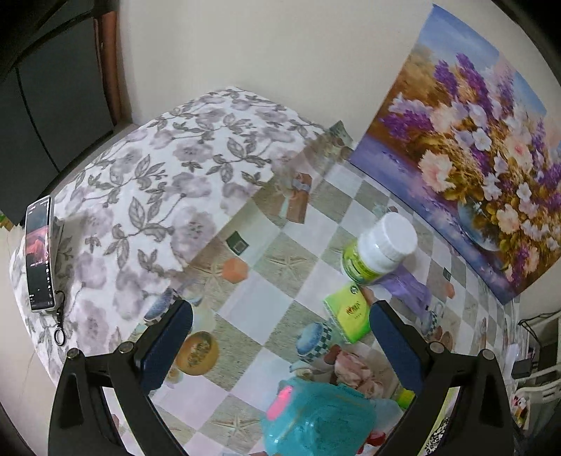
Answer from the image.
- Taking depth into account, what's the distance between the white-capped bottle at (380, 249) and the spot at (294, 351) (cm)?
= 14.8
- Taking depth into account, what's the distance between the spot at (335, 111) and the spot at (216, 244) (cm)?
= 39.7
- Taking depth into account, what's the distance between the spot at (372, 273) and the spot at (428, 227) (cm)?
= 24.8
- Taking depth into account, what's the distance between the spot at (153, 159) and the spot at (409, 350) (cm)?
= 40.6
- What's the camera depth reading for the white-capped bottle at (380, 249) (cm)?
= 20.4
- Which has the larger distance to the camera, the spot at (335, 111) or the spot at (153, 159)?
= spot at (335, 111)
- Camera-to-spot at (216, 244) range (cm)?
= 23.9
